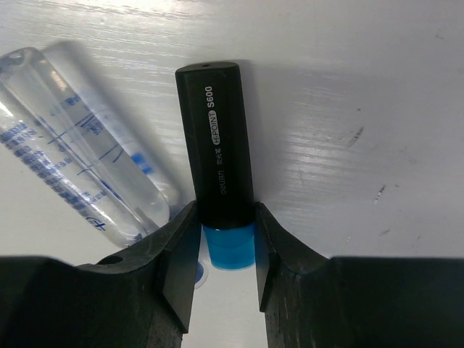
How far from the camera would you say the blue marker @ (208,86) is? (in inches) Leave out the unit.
3.9

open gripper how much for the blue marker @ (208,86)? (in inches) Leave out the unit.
1.0

